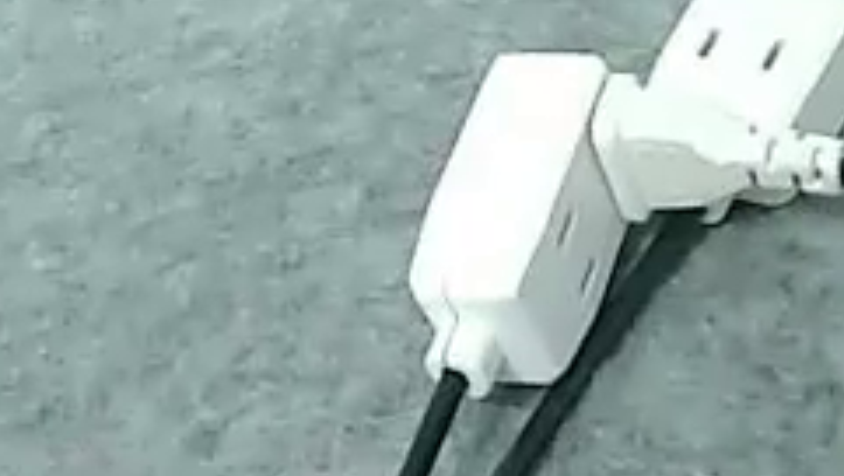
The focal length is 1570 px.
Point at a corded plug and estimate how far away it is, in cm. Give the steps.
Pixel: (516, 257)
Edge pixels: (466, 374), (592, 58)
Apparent size = √((592 − 466)² + (374 − 58)²) = 340 px
True size ≈ 5.5 cm
Depth = focal length × true size ÷ apparent size = 1570 × 5.5 ÷ 340 = 25.4 cm
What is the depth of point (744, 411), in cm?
24.5
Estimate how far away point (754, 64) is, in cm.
26.5
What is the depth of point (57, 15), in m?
0.371
